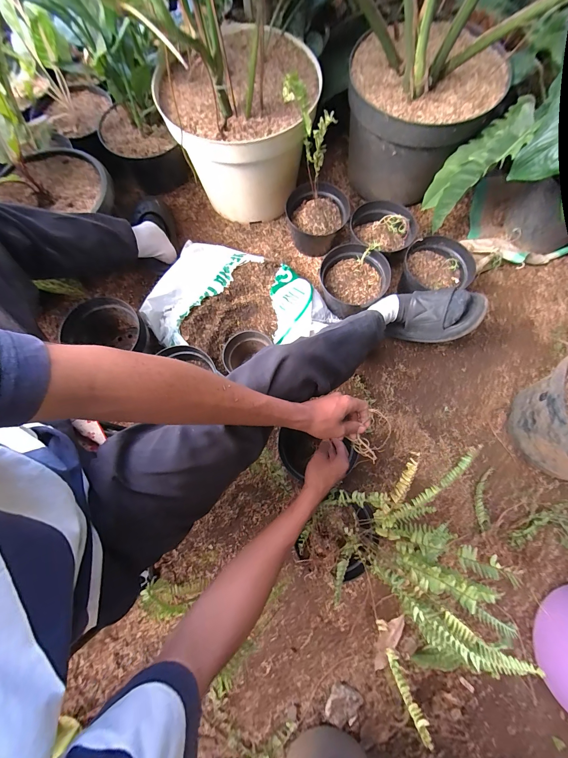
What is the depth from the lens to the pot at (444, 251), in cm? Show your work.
Edge pixels: (402, 264), (476, 264)
Real size across the line of sight ≈ 20.3 cm
Apparent size = 476 − 402 = 74 px
Focal length ≈ 280 px
Depth = focal length × real size / apparent size = 280 × 20.3 / 74 = 76.8 cm
